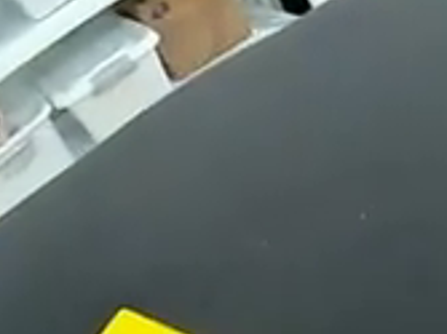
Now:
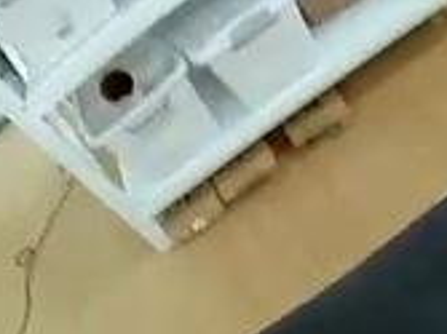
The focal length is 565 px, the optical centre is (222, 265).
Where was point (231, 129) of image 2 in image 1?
hidden
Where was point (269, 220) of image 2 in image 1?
hidden
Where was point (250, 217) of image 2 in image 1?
hidden
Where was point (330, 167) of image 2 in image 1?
hidden
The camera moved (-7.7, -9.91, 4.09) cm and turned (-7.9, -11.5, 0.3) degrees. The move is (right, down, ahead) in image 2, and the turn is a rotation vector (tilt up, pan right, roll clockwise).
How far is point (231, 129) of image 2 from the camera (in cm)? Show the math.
Same point in image 1: hidden, so can't triangulate
Depth by eye ≈ 136.7 cm
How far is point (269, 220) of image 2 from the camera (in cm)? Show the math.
Same point in image 1: hidden, so can't triangulate
Depth by eye ≈ 138.6 cm
